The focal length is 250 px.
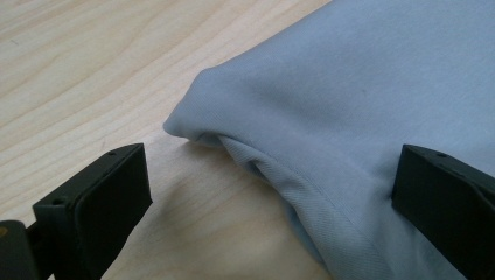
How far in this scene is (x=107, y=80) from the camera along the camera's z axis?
0.410 ft

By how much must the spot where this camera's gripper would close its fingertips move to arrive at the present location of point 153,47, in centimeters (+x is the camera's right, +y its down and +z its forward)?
(-5.8, -5.5, 1.7)

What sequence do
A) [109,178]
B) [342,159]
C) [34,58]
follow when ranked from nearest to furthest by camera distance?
1. [109,178]
2. [342,159]
3. [34,58]

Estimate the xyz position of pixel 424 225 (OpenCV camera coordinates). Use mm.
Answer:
(54, 26, 77)

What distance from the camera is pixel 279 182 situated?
85 mm

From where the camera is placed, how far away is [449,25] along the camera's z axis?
0.355 ft

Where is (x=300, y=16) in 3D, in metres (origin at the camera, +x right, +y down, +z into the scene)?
(0.028, -0.065, 0.132)

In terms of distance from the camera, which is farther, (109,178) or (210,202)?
(210,202)

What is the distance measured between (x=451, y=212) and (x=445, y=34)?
3.20 inches

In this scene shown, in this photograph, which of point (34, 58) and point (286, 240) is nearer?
point (286, 240)

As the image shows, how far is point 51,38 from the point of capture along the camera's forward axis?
135 millimetres

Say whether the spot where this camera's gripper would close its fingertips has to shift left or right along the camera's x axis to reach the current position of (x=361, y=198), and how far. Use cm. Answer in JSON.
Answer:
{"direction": "right", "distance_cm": 2.9}

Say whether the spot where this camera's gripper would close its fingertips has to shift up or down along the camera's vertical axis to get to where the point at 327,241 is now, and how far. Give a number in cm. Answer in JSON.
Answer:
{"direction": "down", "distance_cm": 2.5}

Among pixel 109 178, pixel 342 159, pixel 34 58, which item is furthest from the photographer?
pixel 34 58

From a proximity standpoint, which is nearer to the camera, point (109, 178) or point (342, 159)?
point (109, 178)

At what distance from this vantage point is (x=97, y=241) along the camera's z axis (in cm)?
6.2

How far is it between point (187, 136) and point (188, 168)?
0.88 inches

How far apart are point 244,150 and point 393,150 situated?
5.5 cm

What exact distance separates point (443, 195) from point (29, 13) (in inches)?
8.21

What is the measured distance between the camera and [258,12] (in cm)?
13.4

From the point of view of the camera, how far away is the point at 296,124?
94 mm

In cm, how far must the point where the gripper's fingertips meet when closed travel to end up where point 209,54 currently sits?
6.0

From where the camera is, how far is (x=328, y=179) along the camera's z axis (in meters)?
0.086

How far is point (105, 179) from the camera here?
0.215ft

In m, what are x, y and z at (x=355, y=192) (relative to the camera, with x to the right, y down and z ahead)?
(0.036, 0.018, 0.085)

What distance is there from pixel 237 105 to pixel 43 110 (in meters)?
0.099

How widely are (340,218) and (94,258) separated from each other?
7.0 centimetres
